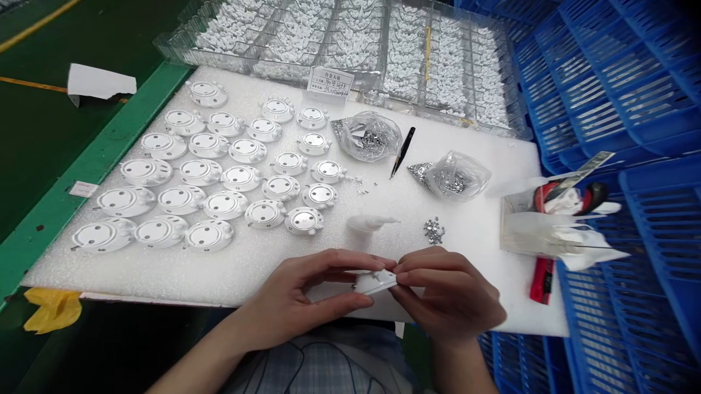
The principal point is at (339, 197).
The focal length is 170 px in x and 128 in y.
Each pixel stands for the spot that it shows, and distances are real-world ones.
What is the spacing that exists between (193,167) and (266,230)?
0.122 meters

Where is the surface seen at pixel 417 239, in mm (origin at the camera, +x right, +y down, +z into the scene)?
(100, 71, 224)

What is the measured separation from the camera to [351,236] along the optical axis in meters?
0.213

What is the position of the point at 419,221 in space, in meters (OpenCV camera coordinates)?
(0.106, 0.042, 0.232)

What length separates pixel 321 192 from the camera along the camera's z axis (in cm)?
20.6

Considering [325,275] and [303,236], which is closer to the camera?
[325,275]

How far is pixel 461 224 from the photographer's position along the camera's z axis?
0.799 feet

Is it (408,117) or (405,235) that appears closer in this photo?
(405,235)

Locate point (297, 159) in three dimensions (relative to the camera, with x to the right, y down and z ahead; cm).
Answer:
(-5.3, -6.4, 21.5)

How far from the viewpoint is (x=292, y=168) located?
215 millimetres

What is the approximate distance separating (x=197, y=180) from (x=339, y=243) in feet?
0.609

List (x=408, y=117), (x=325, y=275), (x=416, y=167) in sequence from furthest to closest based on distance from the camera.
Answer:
1. (x=408, y=117)
2. (x=416, y=167)
3. (x=325, y=275)

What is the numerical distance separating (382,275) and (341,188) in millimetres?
140

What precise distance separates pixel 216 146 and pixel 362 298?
0.250 meters

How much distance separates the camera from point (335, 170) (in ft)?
0.718

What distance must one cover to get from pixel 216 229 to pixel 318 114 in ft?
0.744

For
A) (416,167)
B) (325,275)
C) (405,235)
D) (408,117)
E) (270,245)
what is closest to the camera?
(325,275)

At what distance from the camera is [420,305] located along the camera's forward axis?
132 mm

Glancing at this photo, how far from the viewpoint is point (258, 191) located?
0.211 metres

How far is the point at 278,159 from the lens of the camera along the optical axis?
0.210m

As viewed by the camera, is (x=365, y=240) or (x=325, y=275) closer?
(x=325, y=275)

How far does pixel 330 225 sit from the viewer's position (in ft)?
0.700

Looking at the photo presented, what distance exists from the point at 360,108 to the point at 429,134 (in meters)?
0.127
